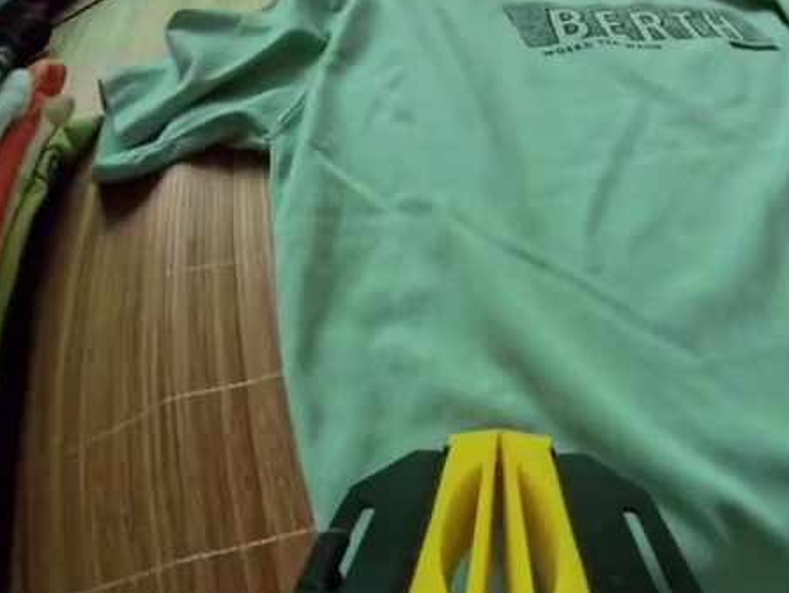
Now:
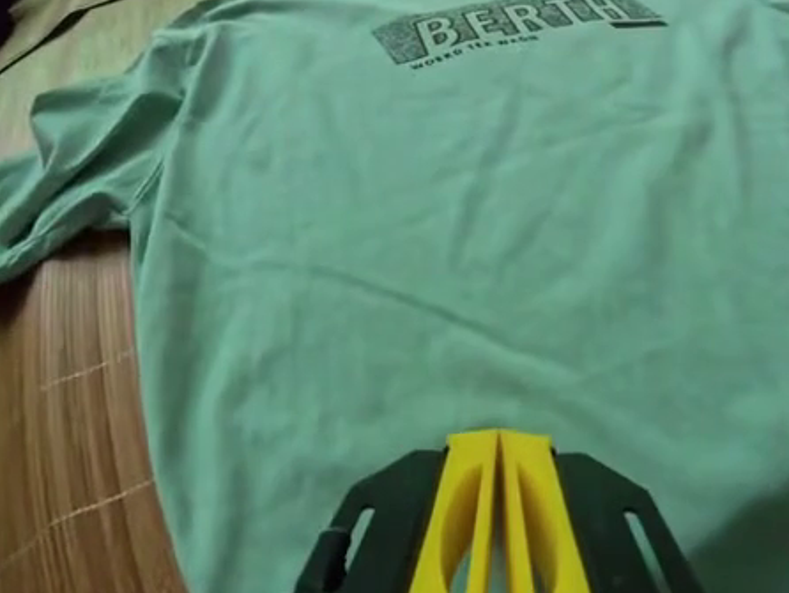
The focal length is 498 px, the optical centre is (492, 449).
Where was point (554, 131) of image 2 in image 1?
[682, 136]
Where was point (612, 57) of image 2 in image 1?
[732, 75]
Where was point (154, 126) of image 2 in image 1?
[296, 62]
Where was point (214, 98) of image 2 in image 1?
[359, 46]
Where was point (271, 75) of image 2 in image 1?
[413, 36]
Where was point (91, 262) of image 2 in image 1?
[224, 173]
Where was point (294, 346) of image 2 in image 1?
[438, 285]
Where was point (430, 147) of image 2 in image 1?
[570, 130]
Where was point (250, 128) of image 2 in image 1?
[394, 82]
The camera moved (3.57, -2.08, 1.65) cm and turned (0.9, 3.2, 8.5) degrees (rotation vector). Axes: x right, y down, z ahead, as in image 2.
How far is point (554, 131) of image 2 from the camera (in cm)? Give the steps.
In image 1: (682, 136)
Lens distortion: too large to triangulate
Depth by eye ≈ 23.8 cm
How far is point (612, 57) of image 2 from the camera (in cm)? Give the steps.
In image 1: (732, 75)
Lens distortion: too large to triangulate
Depth by eye ≈ 26.3 cm
